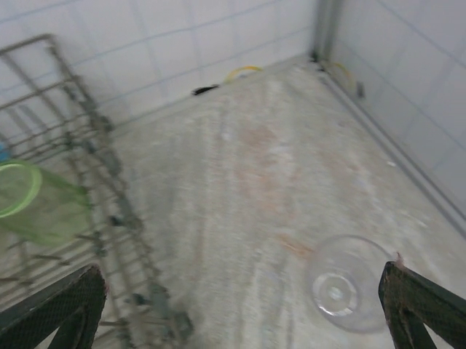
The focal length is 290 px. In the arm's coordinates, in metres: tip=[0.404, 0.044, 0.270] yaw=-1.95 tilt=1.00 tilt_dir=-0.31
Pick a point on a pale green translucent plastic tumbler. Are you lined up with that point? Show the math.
Pale green translucent plastic tumbler: pixel (44, 209)
Going straight down, the gripper lands at: (266, 325)
Offset right in the picture ≈ -0.224 m
Offset up in the picture ≈ 0.103 m
Picture right, in the arm's axes = (cos(yaw), sin(yaw)) = (cos(-1.95), sin(-1.95)) = (-0.370, -0.929)
Picture up, in the arm's axes = (-sin(yaw), cos(yaw)) = (0.929, -0.370)
Move = offset right × picture right + offset up × picture up = -0.224 × (-0.370, -0.929) + 0.103 × (0.929, -0.370) = (0.179, 0.170) m
Target = tip + move = (0.404, 0.044) + (0.179, 0.170) = (0.583, 0.214) m
Distance to move = √(0.179² + 0.170²) = 0.247 m
Lined up (within 0.02 m)? 0.247 ≥ 0.02, so no
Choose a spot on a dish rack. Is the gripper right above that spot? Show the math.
Dish rack: pixel (67, 139)
Going straight down, the gripper lands at: (266, 325)
Offset right in the picture ≈ -0.285 m
Offset up in the picture ≈ 0.246 m
Picture right, in the arm's axes = (cos(yaw), sin(yaw)) = (cos(-1.95), sin(-1.95)) = (-0.370, -0.929)
Picture up, in the arm's axes = (-sin(yaw), cos(yaw)) = (0.929, -0.370)
Move = offset right × picture right + offset up × picture up = -0.285 × (-0.370, -0.929) + 0.246 × (0.929, -0.370) = (0.334, 0.174) m
Target = tip + move = (0.404, 0.044) + (0.334, 0.174) = (0.738, 0.218) m
Distance to move = √(0.334² + 0.174²) = 0.377 m
Lined up (within 0.02 m)? 0.377 ≥ 0.02, so no
